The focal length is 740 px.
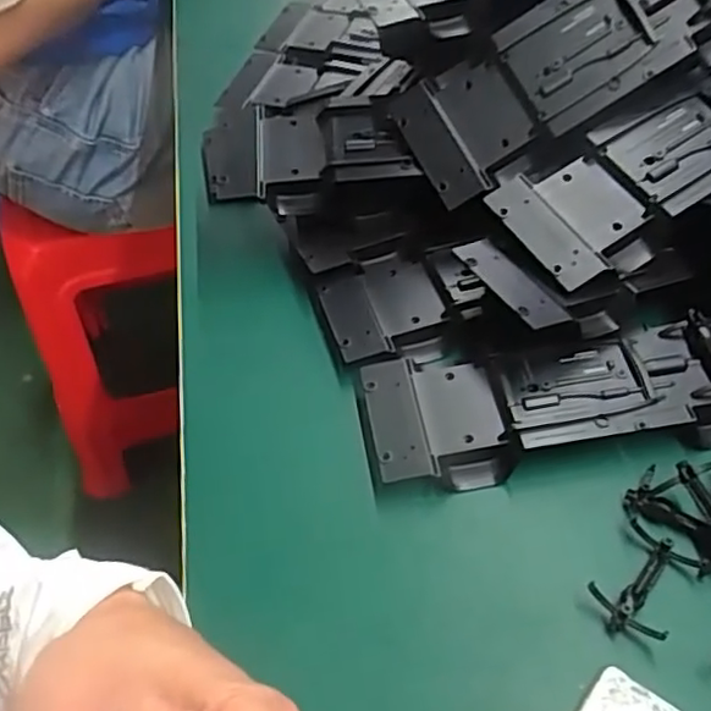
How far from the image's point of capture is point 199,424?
51.8 centimetres

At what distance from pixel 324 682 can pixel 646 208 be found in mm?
280

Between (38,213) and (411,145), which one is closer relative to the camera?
(411,145)

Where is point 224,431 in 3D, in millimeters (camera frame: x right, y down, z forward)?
(-91, 54, 516)

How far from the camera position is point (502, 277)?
14.86 inches

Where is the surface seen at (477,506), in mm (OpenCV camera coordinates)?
(57, 71, 339)

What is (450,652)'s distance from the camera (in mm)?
292

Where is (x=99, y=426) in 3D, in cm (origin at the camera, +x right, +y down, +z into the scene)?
(-39.5, 11.2, 115.5)

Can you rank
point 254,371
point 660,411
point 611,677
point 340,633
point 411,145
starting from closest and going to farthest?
point 611,677, point 340,633, point 660,411, point 411,145, point 254,371

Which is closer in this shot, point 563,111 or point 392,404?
point 392,404

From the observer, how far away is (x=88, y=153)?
0.83m

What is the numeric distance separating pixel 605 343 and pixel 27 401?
1326 mm

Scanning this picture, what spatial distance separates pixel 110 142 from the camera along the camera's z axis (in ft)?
2.70

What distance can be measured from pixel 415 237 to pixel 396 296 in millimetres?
50

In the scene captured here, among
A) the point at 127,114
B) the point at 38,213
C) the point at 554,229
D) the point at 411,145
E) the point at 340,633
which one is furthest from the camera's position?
the point at 38,213

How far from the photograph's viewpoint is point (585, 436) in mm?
342

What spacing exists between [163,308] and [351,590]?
4.347ft

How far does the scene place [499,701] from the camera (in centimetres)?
27.8

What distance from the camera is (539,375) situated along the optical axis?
1.201 ft

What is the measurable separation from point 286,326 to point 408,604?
233 millimetres

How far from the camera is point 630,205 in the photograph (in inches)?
15.12

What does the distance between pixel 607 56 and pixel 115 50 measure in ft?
2.03

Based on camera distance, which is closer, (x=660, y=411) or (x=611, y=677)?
(x=611, y=677)
